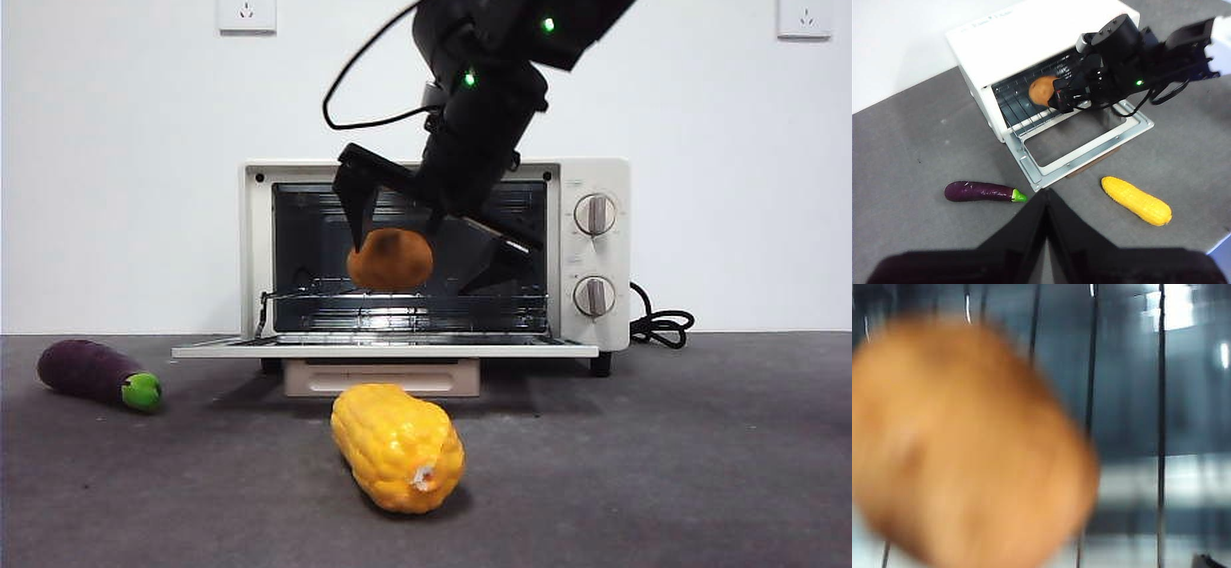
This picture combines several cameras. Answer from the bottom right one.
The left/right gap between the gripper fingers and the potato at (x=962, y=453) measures 0.5 inches to the left.
